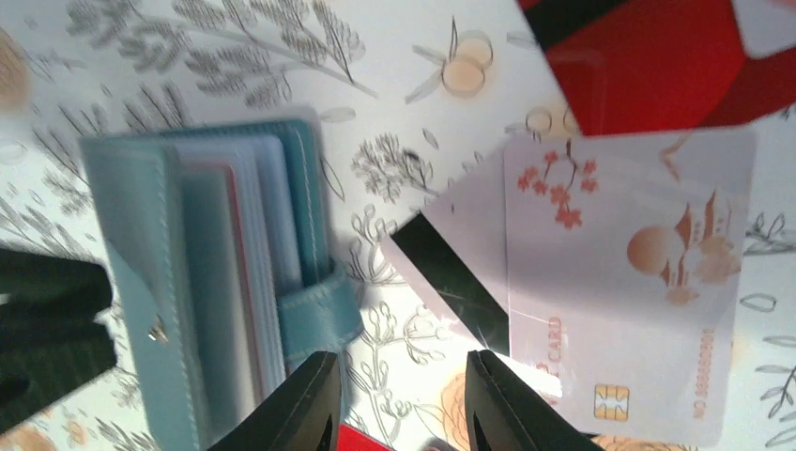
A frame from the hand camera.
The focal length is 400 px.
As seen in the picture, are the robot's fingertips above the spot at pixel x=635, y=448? Yes.
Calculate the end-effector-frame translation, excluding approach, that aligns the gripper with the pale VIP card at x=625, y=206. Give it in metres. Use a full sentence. In its own frame, the gripper should go toward the pale VIP card at x=625, y=206 by 0.054 m to the right and 0.034 m up.
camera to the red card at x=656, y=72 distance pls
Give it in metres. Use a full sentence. The camera is separated from the red card at x=656, y=72 by 0.090 m.
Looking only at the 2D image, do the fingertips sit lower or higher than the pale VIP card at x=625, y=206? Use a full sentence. The fingertips are lower in the 2D image.
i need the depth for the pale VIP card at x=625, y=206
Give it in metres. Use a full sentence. The depth of the pale VIP card at x=625, y=206 is 0.100 m.
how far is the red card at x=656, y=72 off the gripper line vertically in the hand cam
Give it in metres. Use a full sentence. On the wrist cam picture, the red card at x=656, y=72 is away from where the fingers aim, vertically, by 0.065 m up.
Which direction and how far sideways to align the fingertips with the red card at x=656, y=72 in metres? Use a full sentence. Seen from the wrist camera, the red card at x=656, y=72 is offset from the fingertips by 0.055 m to the right.
